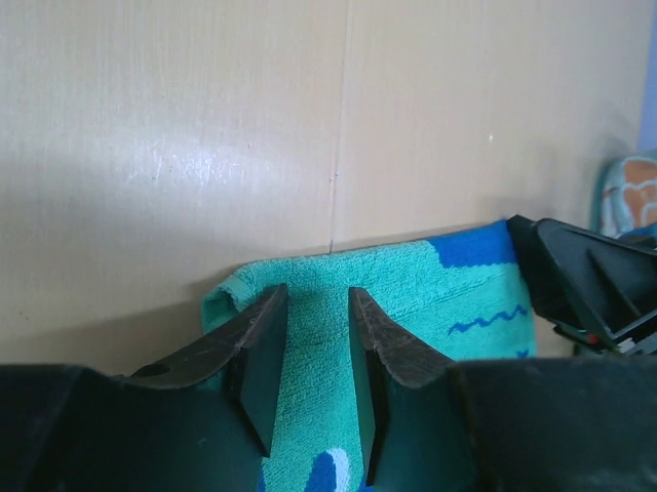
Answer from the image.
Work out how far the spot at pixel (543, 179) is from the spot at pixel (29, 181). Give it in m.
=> 0.346 metres
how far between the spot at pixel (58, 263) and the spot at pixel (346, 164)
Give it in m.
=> 0.112 metres
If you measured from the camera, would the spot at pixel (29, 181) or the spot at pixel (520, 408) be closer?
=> The spot at pixel (520, 408)
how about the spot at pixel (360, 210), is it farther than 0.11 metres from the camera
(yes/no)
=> Yes
